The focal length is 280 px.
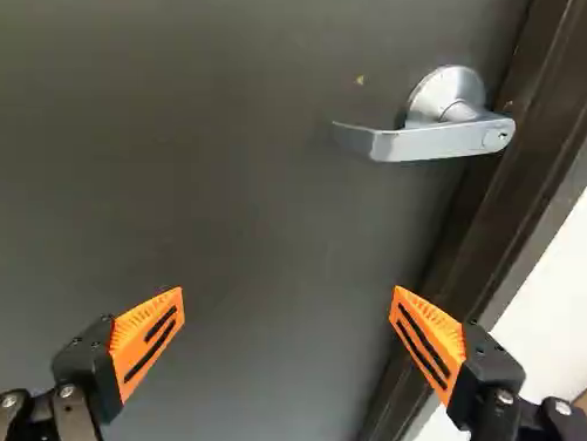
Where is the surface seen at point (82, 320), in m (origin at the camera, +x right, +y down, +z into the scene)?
(-0.232, 0.110, 0.291)

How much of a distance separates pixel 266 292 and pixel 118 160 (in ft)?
0.706

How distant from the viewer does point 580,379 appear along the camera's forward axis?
0.722 m

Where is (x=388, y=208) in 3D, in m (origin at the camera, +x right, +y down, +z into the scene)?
(0.109, -0.014, 0.334)

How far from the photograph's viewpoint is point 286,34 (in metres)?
0.214

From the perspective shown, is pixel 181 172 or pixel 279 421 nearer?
pixel 181 172

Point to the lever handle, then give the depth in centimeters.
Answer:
(428, 146), 22.2 centimeters

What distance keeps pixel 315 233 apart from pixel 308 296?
99 mm

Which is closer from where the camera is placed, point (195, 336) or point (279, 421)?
point (195, 336)

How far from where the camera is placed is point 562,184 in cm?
26.4

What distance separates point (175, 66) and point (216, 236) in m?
0.152

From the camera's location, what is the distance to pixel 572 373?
0.670 metres

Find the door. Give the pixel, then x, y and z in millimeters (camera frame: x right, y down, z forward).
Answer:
(212, 162), at (-72, -51, 244)

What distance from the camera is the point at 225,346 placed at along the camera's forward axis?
380mm

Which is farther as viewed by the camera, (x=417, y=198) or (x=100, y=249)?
(x=417, y=198)

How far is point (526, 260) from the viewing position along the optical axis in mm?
315

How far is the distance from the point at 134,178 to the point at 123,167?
0.48 inches

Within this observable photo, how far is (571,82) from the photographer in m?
0.242

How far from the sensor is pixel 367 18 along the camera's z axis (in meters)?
0.226
